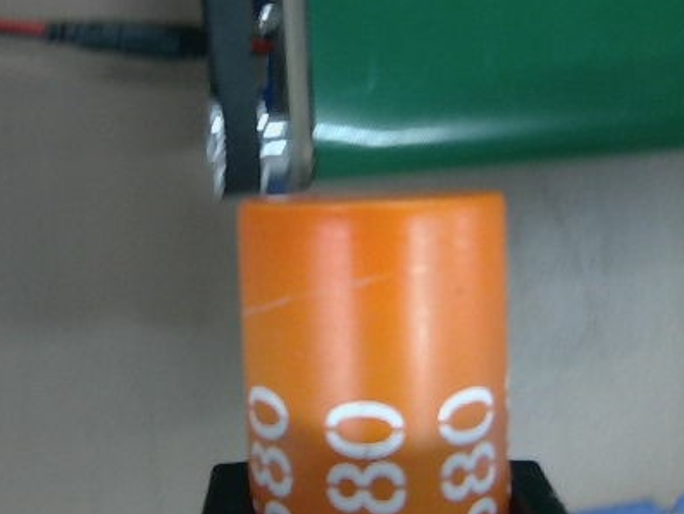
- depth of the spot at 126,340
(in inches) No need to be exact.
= 11
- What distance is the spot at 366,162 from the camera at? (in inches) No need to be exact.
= 9
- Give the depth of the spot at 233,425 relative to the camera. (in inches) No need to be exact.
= 11
